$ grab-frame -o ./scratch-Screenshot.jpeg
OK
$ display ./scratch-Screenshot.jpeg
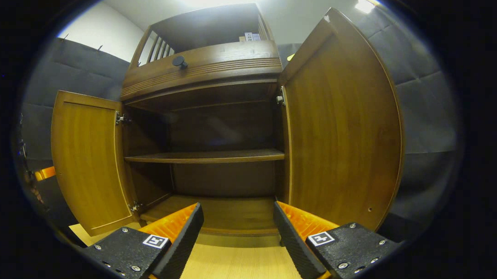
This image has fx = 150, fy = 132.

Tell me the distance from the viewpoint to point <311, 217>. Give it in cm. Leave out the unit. 9.7
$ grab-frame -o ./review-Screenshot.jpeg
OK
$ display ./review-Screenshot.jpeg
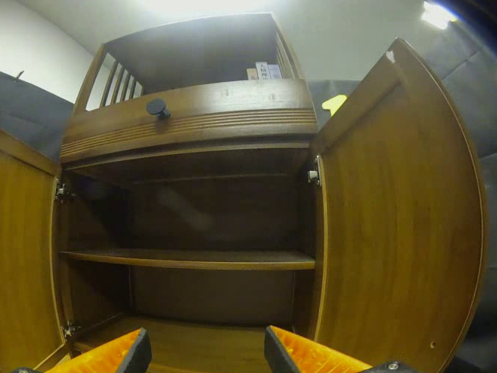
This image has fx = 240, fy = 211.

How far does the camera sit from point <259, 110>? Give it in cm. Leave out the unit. 42.5
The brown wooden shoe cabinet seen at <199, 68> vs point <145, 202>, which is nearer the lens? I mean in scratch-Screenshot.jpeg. brown wooden shoe cabinet seen at <199, 68>
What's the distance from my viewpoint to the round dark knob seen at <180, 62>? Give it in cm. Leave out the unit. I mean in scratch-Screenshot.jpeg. 33.1
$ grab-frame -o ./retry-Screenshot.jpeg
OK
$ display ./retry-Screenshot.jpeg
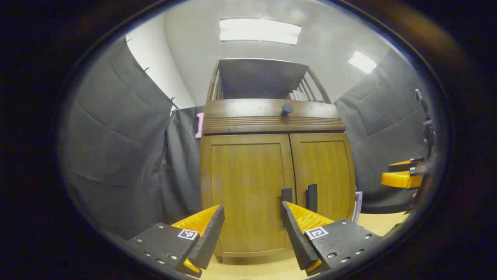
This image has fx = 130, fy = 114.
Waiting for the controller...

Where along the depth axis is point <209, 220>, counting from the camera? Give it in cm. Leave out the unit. 8.9
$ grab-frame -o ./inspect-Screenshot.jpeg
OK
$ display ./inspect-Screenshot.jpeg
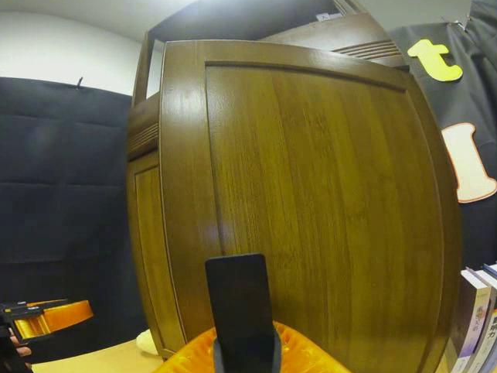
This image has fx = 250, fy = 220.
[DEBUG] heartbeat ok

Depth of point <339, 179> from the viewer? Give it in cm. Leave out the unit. 9.5
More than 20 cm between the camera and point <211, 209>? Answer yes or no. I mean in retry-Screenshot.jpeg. no
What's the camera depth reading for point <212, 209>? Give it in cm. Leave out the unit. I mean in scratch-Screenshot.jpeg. 53.0
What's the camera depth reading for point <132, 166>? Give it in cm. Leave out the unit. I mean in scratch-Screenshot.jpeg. 41.4
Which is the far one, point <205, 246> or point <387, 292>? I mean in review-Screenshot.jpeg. point <205, 246>
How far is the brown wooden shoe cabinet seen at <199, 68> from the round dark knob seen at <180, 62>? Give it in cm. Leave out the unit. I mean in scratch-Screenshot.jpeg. 6.3
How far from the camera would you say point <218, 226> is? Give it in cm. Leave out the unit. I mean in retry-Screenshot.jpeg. 10.2
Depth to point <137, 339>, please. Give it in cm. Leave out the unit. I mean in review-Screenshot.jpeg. 9.9
